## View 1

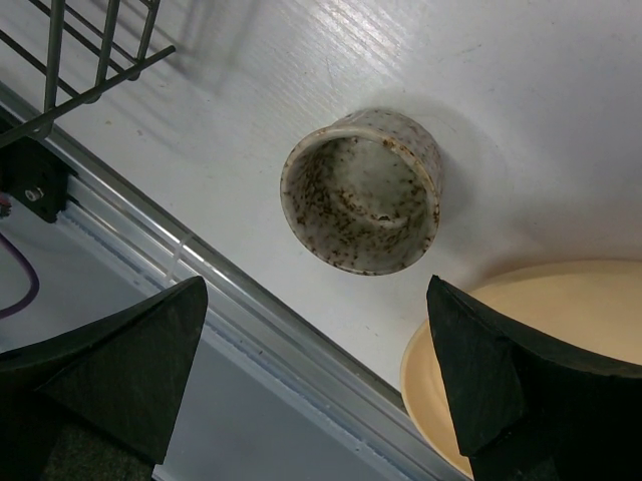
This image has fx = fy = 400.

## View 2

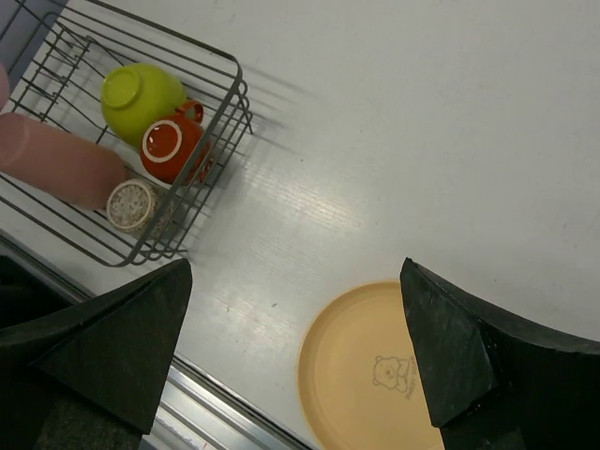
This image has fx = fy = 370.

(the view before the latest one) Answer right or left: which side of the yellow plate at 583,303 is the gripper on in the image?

left

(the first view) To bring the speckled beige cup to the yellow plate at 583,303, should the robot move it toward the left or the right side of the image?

right

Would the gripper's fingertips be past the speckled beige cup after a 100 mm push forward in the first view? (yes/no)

yes

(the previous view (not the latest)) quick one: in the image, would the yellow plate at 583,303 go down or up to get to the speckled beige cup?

up

